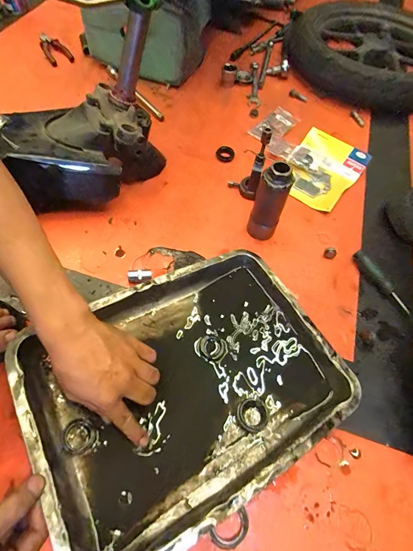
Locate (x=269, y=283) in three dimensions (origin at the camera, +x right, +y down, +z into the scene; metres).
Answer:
(0.103, 0.013, 0.493)

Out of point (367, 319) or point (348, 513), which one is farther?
point (367, 319)

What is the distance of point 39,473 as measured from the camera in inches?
11.43

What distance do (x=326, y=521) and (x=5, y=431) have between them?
0.431m

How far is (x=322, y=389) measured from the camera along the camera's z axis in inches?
16.65

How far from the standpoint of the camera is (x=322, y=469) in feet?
1.296

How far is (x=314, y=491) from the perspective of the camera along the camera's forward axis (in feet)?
1.258

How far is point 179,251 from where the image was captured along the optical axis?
1.799 ft

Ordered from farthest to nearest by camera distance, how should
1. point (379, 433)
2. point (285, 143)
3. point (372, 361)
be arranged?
point (285, 143)
point (372, 361)
point (379, 433)

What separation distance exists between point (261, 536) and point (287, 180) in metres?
0.475

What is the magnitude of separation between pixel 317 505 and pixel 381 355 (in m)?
0.239

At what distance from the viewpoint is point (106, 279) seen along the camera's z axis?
51.0 cm

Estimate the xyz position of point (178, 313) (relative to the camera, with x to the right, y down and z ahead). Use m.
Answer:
(-0.044, 0.060, 0.470)

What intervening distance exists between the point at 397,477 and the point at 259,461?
0.194m

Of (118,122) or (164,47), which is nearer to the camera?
(118,122)

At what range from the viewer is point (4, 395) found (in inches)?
16.69

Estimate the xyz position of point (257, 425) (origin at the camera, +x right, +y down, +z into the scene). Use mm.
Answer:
(67, 196, 390)

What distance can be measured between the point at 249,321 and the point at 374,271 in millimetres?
259

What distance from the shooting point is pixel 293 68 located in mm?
840

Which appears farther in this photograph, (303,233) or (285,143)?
(285,143)

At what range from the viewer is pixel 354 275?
552 millimetres

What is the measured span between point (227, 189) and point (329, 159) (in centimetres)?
25.4

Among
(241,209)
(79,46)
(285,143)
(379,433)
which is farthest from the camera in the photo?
(79,46)
